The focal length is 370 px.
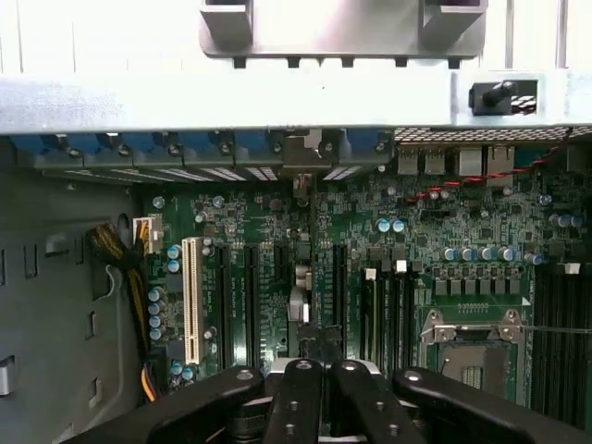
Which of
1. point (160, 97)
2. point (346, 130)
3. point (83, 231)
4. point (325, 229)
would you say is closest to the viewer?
point (160, 97)

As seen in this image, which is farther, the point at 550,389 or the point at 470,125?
the point at 550,389

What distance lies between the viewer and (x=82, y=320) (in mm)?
191

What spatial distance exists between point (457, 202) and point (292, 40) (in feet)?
0.539

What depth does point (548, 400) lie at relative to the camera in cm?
25.9

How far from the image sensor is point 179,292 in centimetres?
25.4

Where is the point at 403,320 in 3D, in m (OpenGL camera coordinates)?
(0.076, -0.066, -0.255)

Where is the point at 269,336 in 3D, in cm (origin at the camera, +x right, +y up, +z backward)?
(-1.8, -7.7, -25.6)

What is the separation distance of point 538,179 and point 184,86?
25.2cm

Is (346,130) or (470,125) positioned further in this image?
(346,130)

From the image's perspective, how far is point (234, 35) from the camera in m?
0.251

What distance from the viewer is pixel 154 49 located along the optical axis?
264 mm

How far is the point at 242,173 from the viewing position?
0.615 feet

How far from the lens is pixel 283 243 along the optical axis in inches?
9.99

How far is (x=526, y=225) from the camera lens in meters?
0.254

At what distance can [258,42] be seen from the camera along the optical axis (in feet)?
0.856

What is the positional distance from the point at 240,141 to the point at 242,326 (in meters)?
0.160

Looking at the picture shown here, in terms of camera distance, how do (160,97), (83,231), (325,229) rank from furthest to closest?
1. (325,229)
2. (83,231)
3. (160,97)

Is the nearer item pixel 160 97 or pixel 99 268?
pixel 160 97

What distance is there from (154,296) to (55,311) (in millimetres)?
83

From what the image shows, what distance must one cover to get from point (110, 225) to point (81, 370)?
0.256 feet

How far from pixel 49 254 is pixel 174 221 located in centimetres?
9.3

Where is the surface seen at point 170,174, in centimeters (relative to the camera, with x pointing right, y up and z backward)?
(-6.4, 2.7, -18.6)
